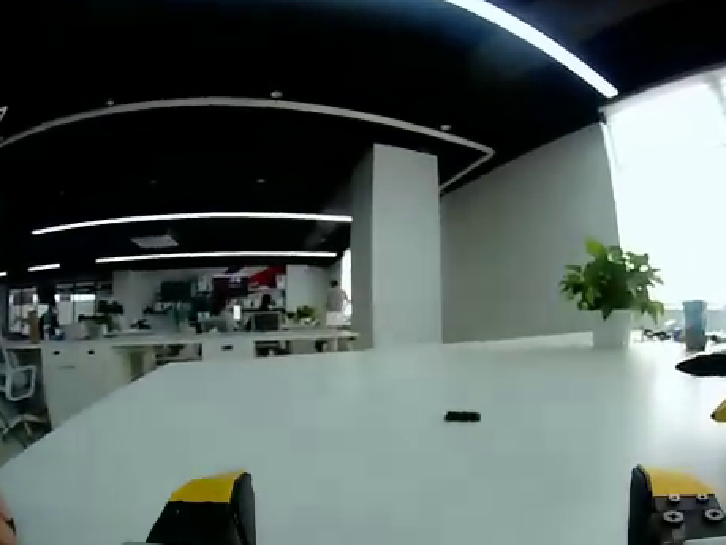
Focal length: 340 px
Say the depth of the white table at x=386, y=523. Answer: 6.1 inches
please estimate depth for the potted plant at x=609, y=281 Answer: 30.7 inches
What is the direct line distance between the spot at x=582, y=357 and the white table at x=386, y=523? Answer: 30.3 inches
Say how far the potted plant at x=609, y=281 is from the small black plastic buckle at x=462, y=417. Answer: 29.8 inches
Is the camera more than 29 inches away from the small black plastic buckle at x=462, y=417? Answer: no
